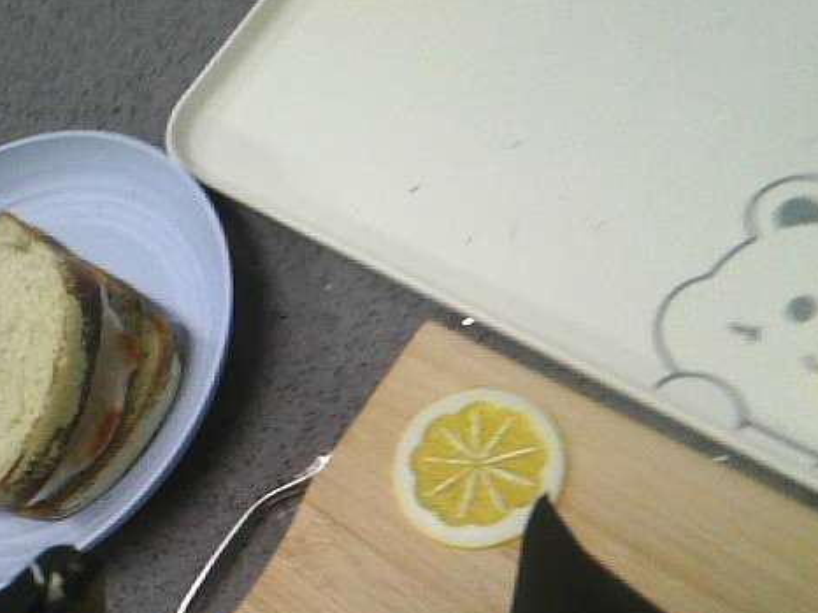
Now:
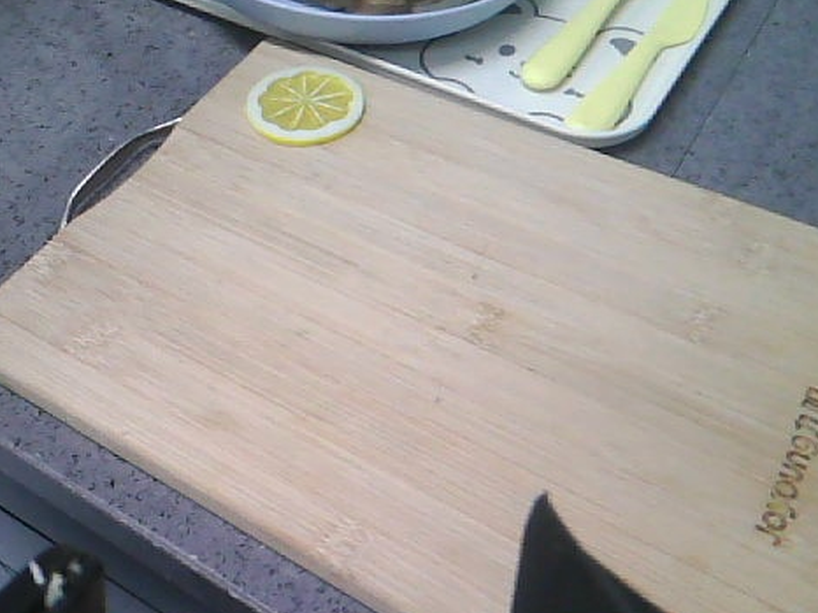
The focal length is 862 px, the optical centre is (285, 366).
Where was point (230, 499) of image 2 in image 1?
out of view
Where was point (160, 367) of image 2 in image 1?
out of view
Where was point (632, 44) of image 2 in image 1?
out of view
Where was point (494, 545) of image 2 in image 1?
out of view
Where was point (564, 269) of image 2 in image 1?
out of view
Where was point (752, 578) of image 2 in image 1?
out of view
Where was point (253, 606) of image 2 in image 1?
out of view
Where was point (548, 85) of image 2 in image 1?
out of view
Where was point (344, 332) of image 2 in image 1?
out of view
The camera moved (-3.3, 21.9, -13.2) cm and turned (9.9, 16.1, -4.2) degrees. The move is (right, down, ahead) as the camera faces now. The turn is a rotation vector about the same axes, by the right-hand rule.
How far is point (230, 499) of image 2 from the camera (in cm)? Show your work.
Same point in image 1: out of view, so can't triangulate
Depth by eye ~ 31.2 cm
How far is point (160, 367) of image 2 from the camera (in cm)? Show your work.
Same point in image 1: out of view, so can't triangulate
Depth by eye ~ 34.5 cm
